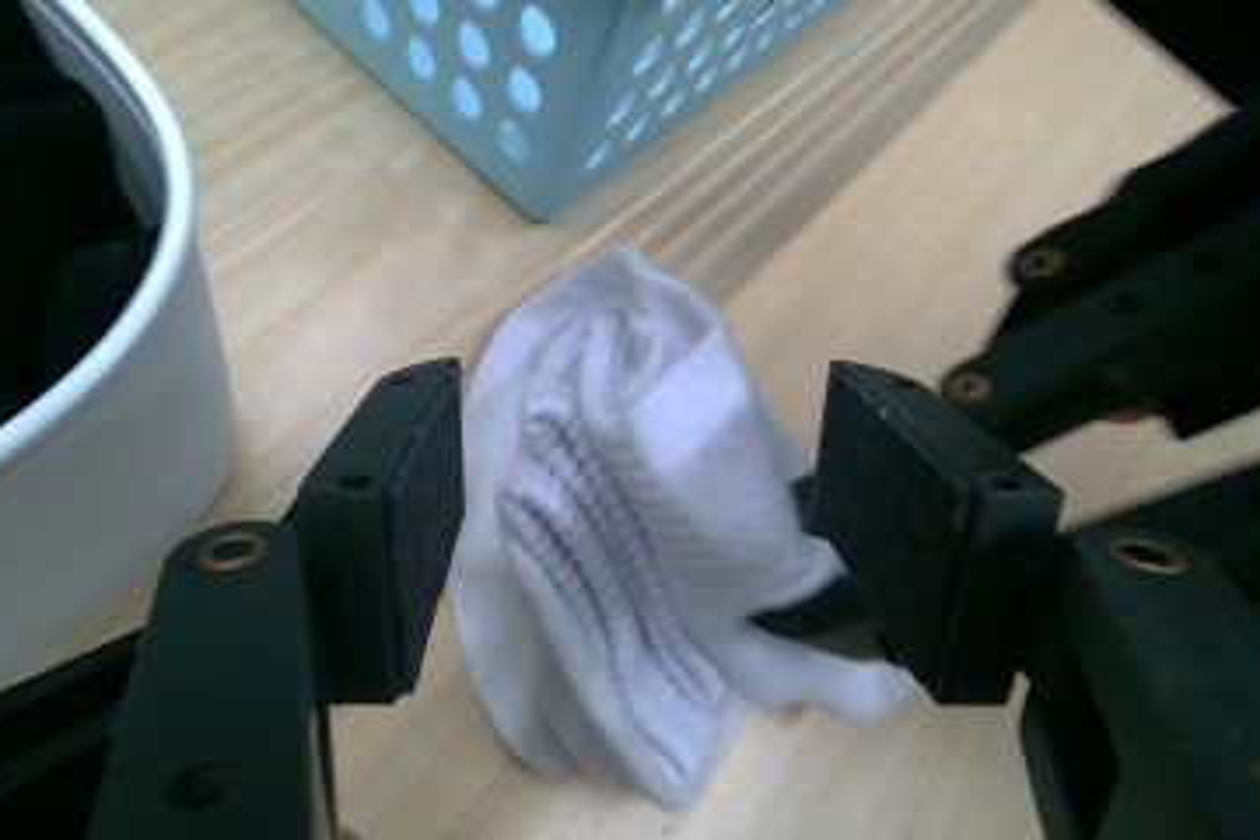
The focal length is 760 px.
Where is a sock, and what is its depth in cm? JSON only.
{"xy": [638, 526], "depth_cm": 12.7}
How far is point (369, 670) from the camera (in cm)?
7.1
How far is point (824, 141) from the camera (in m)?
0.238
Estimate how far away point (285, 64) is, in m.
0.194
